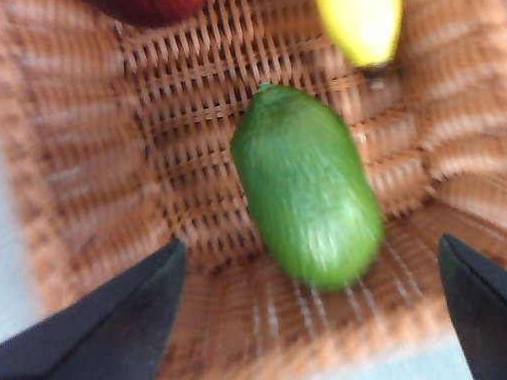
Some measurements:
Suppose a robot must pull the brown wicker basket at pixel x=119, y=115, not push it, so it ends up further off-centre in the image. Which side of the brown wicker basket at pixel x=119, y=115 should the gripper hold, left or right?
Left.
If I push the brown wicker basket at pixel x=119, y=115 from its right side, will it move toward the centre or away from the centre of the photo?
Away from the centre.
